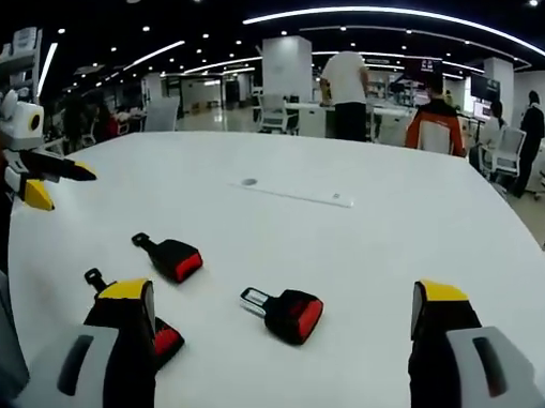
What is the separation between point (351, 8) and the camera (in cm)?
278.4

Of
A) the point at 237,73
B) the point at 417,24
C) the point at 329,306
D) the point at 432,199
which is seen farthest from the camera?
the point at 237,73

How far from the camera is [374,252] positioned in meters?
0.323

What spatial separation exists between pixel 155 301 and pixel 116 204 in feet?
1.230

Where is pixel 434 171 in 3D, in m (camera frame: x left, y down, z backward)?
(-0.577, -0.102, -0.654)

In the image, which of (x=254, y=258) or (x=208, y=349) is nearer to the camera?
(x=208, y=349)

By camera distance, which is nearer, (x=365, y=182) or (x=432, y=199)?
(x=432, y=199)

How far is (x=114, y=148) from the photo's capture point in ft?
3.845

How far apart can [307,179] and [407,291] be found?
1.374 feet

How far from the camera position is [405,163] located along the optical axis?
29.17 inches

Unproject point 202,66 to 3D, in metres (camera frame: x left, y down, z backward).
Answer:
(2.002, -3.849, -5.359)

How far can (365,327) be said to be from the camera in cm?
20.8

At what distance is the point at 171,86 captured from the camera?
5.477 metres

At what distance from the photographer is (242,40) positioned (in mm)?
4715

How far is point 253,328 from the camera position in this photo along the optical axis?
0.219 m

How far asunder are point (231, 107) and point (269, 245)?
230.71 inches

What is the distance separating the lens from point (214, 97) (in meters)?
5.666

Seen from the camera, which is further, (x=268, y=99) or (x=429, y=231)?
(x=268, y=99)

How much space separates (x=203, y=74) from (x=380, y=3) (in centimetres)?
495.6

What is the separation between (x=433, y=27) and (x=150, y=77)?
7520mm

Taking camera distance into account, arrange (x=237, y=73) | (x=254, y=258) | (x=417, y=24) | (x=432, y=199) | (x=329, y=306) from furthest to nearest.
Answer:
(x=237, y=73), (x=417, y=24), (x=432, y=199), (x=254, y=258), (x=329, y=306)

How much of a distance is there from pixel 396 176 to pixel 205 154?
0.707m

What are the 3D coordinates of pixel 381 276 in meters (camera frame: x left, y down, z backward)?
(-0.149, 0.103, -0.275)
